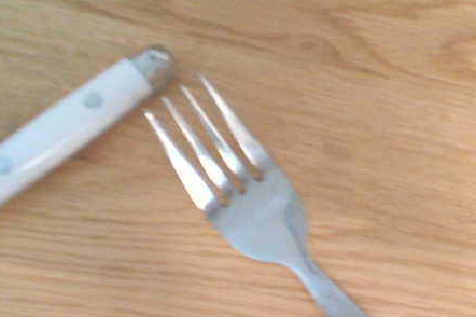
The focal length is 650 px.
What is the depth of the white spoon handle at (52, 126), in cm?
18.8
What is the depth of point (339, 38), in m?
0.224
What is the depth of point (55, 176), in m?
0.205
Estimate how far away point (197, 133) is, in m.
0.212
